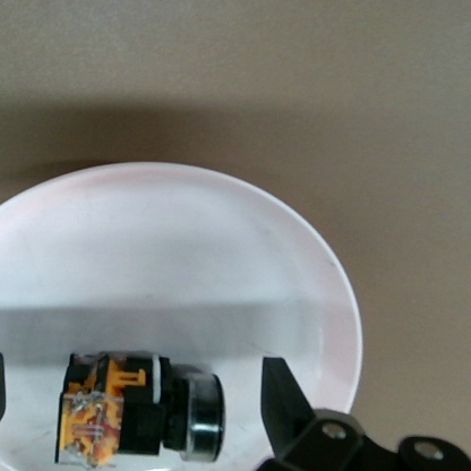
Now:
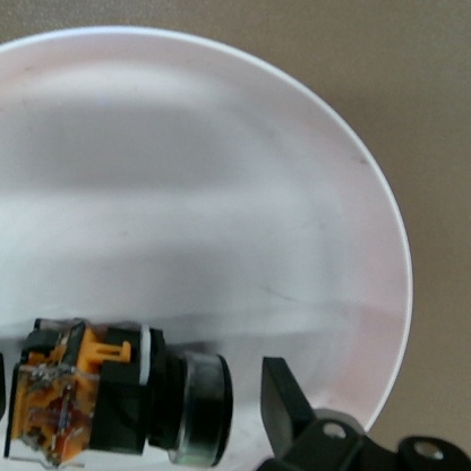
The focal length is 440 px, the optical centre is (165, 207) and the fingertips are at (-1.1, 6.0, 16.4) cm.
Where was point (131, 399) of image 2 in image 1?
[147, 413]
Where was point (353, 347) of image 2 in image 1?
[317, 386]
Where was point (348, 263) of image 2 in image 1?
[315, 327]
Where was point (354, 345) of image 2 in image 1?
[318, 385]
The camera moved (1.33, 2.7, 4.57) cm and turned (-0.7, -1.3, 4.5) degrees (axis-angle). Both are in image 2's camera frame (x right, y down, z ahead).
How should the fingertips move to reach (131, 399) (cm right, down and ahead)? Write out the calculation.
Same point in image 1: (147, 413)
Lens distortion: small
Corrected for the turn = (147, 413) rotated by (0.7, 1.3, -4.5) degrees = (173, 407)
Shift in x = 173 - 131 = 42 px
Pixels from centre = 173 - 165 = 8 px
Depth = (focal length * move right - pixels from centre * move ahead) / shift = (440 * 1.33 - 8 * 4.57) / 42 = (585.2 - 36.56) / 42 = 548.64 / 42 = 13.1 cm
Right of the camera = (x - centre x) * depth / focal length = (131 - 165) * 13.1 / 440 = -1.0 cm
Down from the camera = (y - centre y) * depth / focal length = (399 - 207) * 13.1 / 440 = 5.7 cm
From the fingertips = (right, down, depth) - fingertips = (-1.0, 5.7, 13.1) - (-1.1, 6.0, 16.4) = (0.1, -0.3, -3.3) cm
Would the fingertips close on that exact spot? maybe
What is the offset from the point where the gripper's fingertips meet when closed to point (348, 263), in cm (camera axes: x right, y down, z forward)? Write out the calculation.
Same point in image 1: (315, 327)
Lens distortion: small
Corrected for the turn = (315, 327) rotated by (0.7, 1.3, -4.5) degrees = (335, 310)
Shift in y = 310 - 263 = 47 px
Pixels from centre = 310 - 207 = 103 px
Depth = (focal length * move down - pixels from centre * move ahead) / shift = (440 * 2.7 - 103 * 4.57) / 47 = (1188 - 470.71) / 47 = 717.29 / 47 = 15.3 cm
Right of the camera = (x - centre x) * depth / focal length = (348 - 165) * 15.3 / 440 = 6.4 cm
Down from the camera = (y - centre y) * depth / focal length = (263 - 207) * 15.3 / 440 = 1.9 cm
From the fingertips = (right, down, depth) - fingertips = (6.4, 1.9, 15.3) - (-1.1, 6.0, 16.4) = (7.5, -4.1, -1.1) cm
Would the fingertips close on that exact spot? no
